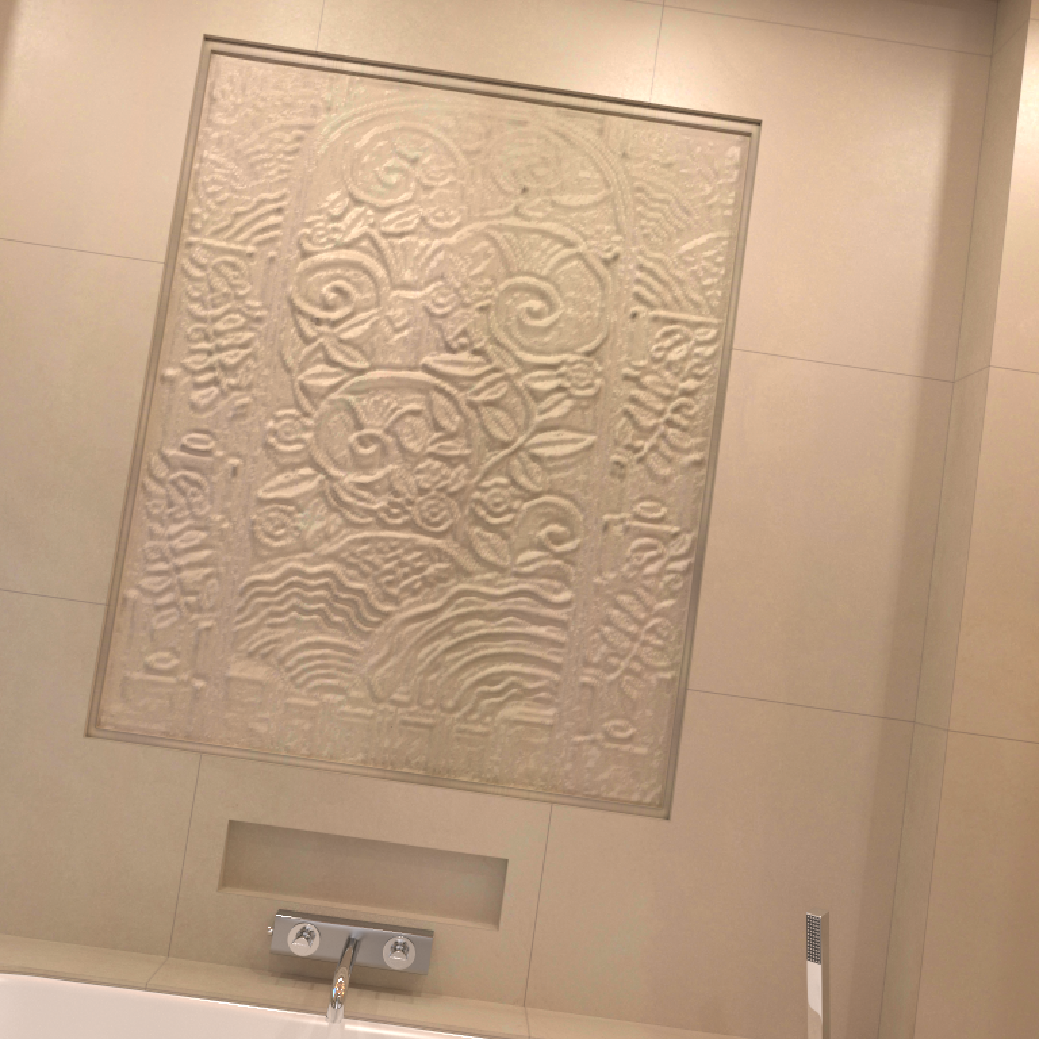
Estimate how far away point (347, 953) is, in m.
1.968
